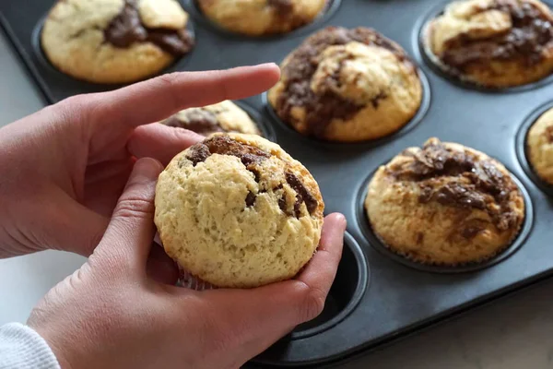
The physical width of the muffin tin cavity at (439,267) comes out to 8 cm.
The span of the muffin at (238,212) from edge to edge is 6 cm.
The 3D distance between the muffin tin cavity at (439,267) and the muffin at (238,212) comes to 13 cm.
